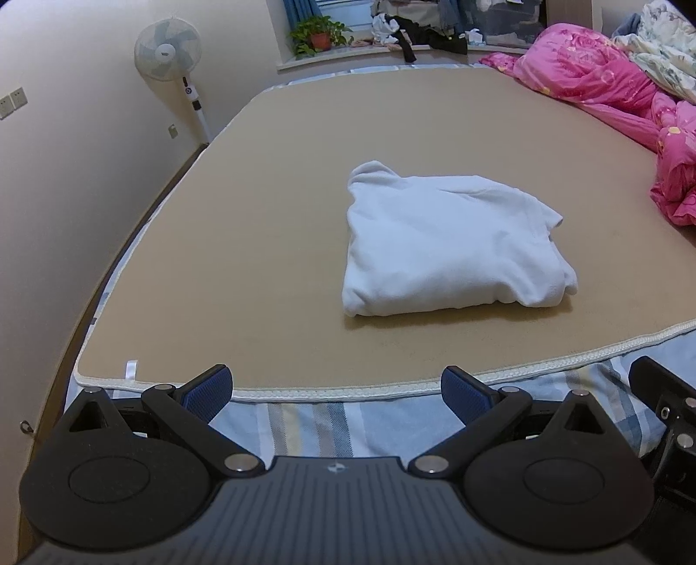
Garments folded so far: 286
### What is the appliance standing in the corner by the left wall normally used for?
It is a fan, normally used to move air and cool a room.

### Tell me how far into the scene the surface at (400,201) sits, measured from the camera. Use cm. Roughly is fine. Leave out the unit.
47

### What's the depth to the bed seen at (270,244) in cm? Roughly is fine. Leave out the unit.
56

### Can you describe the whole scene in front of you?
I see a bedroom with a large bed covered by a tan mat, and a folded white cloth item lying on it. A bright pink blanket is bunched up on the right, and a white fan stands by the left wall. At the back, a potted plant and some clutter sit on the windowsill, and my black gripper is at the bottom of the view.

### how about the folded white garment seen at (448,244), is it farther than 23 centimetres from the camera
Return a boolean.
True

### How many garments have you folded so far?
286 garments

